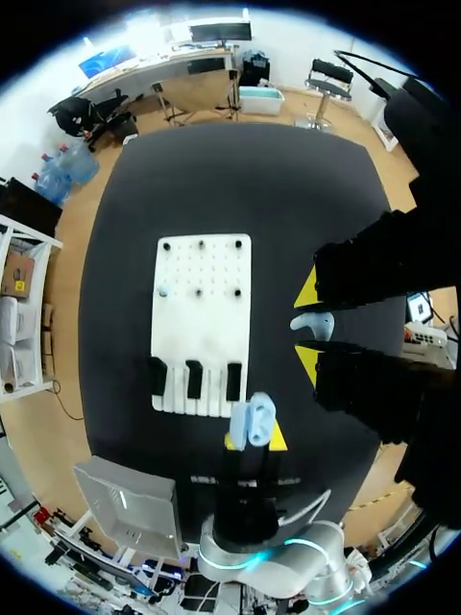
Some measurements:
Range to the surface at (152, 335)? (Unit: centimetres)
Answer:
32
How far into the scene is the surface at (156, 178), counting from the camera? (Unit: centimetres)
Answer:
34
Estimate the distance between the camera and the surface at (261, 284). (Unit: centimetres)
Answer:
32
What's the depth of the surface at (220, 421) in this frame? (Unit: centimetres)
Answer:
32
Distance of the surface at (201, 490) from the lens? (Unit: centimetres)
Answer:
31
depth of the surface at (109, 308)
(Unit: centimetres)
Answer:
33
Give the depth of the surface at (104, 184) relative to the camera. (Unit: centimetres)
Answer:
117
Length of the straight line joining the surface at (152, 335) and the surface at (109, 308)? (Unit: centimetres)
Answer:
11
